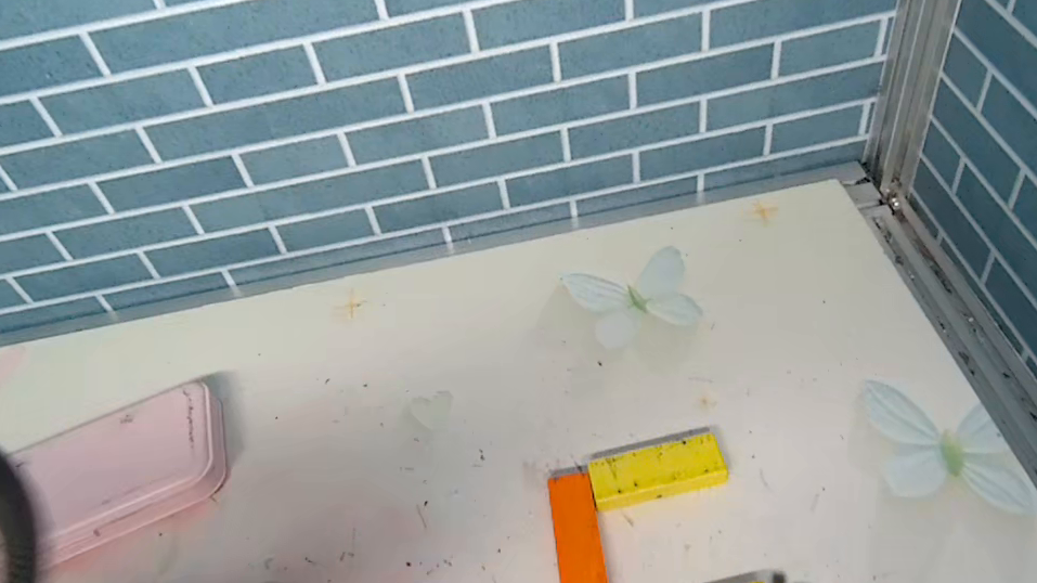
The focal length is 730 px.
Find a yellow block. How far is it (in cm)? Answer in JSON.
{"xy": [670, 467], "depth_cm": 49.8}
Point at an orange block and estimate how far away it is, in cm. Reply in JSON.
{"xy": [577, 530], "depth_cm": 47.8}
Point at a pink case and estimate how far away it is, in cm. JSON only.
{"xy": [128, 467], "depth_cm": 53.9}
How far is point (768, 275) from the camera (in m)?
0.62
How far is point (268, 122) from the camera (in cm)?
60.5
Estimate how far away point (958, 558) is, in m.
0.45
